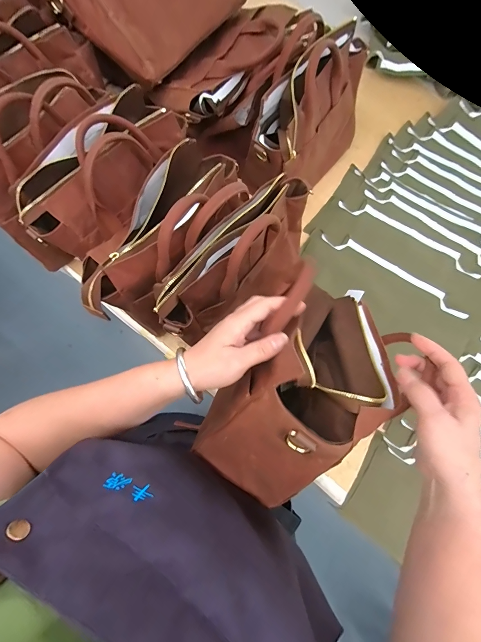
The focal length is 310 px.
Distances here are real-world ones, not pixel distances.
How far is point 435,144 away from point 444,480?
73.5 centimetres

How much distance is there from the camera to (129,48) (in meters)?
0.507

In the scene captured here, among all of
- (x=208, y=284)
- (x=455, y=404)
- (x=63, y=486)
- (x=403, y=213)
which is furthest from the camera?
(x=403, y=213)

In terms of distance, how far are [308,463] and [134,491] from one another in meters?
0.175

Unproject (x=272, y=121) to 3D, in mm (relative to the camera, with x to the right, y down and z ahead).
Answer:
(55, -340, 526)

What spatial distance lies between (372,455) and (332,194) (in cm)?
52.5

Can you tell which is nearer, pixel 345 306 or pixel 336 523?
pixel 345 306

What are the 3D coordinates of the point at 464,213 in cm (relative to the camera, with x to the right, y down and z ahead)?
(47.9, -22.9, 65.8)

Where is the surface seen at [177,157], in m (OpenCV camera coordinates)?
(-0.089, -0.231, 0.435)

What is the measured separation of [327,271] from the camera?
611mm

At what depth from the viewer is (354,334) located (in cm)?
40.9

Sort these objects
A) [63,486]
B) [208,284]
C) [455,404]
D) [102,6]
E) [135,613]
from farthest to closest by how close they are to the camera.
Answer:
[102,6] > [208,284] > [455,404] > [63,486] > [135,613]

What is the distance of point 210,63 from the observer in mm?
541

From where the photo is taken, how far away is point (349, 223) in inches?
25.29

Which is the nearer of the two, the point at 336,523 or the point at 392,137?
the point at 336,523

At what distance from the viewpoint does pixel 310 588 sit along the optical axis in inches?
12.62

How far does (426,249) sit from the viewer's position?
0.642 metres

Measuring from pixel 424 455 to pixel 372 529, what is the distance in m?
0.314

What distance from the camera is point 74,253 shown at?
0.449m

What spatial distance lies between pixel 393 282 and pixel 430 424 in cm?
42.1

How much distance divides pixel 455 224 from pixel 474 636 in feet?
2.178

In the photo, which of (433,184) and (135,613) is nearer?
(135,613)

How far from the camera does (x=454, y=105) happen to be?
69.1 cm
